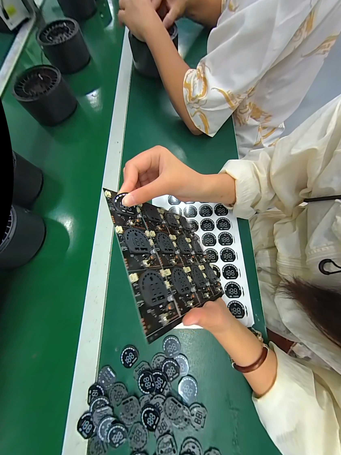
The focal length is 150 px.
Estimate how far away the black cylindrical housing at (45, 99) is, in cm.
45.1
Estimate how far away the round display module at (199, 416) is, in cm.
23.8
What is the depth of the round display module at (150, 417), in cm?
23.9
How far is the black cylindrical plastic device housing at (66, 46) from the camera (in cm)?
50.3
